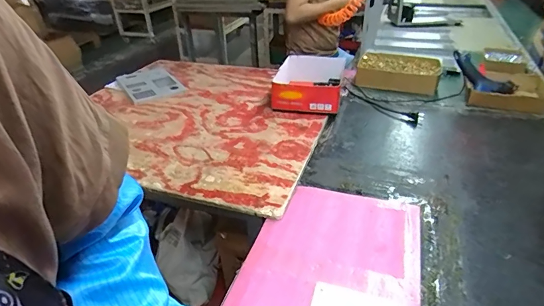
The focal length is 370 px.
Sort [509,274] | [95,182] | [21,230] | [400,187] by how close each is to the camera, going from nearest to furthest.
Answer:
1. [21,230]
2. [95,182]
3. [509,274]
4. [400,187]

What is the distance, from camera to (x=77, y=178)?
0.871 feet

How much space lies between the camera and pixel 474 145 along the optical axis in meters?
0.957

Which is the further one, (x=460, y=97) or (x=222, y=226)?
(x=460, y=97)

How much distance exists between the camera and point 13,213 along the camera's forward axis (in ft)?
0.677

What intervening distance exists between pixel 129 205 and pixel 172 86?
105.2 centimetres

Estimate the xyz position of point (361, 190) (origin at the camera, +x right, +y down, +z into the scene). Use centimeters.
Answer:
(19.5, 8.1, 80.5)

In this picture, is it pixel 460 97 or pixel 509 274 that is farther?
pixel 460 97

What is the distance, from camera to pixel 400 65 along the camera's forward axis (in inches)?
52.02

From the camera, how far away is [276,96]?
1.108m

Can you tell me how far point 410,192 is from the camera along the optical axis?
0.787 metres

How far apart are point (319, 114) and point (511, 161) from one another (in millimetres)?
500

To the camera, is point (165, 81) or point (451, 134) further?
point (165, 81)

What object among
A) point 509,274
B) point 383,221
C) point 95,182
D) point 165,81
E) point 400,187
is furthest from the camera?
point 165,81

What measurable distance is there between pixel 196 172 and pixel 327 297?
0.435m

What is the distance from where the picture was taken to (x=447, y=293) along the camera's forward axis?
1.896 feet

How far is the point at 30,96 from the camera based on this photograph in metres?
0.229

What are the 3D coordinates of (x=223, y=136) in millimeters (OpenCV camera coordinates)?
(-133, -46, 1009)

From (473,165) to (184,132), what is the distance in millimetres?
751

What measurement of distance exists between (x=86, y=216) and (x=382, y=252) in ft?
1.676

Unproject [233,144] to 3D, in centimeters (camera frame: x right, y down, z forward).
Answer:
(-10.2, -2.3, 97.1)

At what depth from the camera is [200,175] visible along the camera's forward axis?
85.1cm

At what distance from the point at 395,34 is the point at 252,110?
123.3cm
